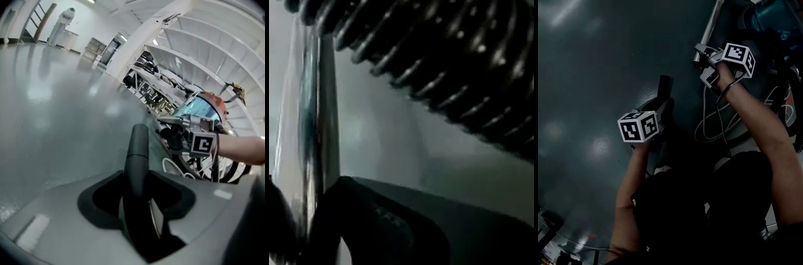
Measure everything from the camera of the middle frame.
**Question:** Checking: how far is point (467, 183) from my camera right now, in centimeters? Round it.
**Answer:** 12 centimeters

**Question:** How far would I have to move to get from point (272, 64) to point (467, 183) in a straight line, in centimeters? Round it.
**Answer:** 50 centimeters

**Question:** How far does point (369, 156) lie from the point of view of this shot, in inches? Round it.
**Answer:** 7 inches

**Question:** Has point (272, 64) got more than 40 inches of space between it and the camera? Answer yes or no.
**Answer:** No

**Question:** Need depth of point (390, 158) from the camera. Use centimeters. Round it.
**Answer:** 15 centimeters

